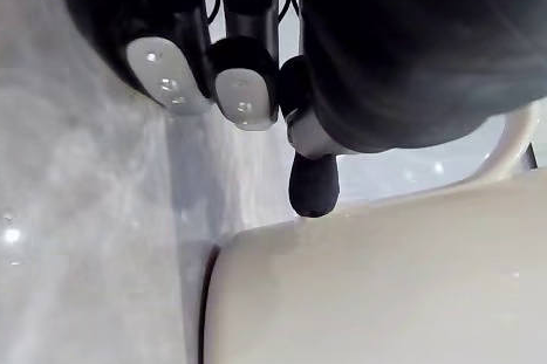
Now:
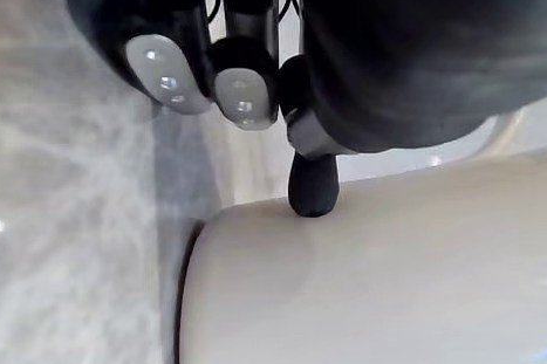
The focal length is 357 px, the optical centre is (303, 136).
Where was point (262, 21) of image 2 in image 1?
on the gripper
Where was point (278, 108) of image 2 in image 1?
on the gripper
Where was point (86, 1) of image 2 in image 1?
on the gripper
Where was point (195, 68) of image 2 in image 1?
on the gripper
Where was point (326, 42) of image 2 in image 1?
on the gripper
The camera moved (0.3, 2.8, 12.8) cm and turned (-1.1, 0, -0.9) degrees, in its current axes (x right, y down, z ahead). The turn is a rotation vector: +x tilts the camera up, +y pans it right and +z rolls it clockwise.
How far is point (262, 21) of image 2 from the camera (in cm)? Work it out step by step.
Match in image 1: it moves with the camera, so can't triangulate
Depth ≈ 10.0 cm
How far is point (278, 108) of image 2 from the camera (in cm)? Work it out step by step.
Match in image 1: it moves with the camera, so can't triangulate
Depth ≈ 11.4 cm
